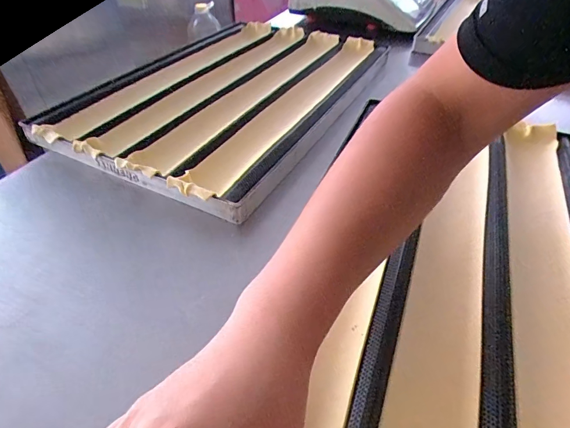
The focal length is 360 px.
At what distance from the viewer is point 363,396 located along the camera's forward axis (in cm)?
26.9

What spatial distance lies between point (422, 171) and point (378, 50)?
1.982 ft

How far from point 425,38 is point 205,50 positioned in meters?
0.524

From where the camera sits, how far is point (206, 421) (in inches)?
6.51

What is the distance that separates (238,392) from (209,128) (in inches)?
19.74

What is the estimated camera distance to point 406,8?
1.106 metres

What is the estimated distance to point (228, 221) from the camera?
424 mm

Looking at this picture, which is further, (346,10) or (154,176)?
(346,10)

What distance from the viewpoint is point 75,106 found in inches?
23.27

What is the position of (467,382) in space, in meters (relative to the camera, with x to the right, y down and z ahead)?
(0.140, 0.129, 0.275)

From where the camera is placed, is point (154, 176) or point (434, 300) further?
point (154, 176)

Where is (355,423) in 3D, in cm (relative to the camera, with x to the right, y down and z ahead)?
(5.0, 14.9, 25.6)

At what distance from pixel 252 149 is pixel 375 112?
11.28 inches

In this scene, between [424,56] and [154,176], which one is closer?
[154,176]

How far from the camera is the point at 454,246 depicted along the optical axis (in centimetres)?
42.1

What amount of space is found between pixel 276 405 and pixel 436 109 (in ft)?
0.803

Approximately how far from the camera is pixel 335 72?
759 millimetres

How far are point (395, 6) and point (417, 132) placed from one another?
3.110 ft

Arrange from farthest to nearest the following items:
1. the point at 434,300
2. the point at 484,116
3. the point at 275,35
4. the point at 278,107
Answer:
the point at 275,35
the point at 278,107
the point at 434,300
the point at 484,116

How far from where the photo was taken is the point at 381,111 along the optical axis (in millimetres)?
289

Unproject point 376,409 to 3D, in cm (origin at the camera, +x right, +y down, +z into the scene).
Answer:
(6.7, 14.4, 26.5)

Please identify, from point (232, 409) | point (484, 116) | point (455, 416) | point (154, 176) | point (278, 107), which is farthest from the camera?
point (278, 107)

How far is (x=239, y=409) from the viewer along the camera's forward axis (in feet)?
0.577
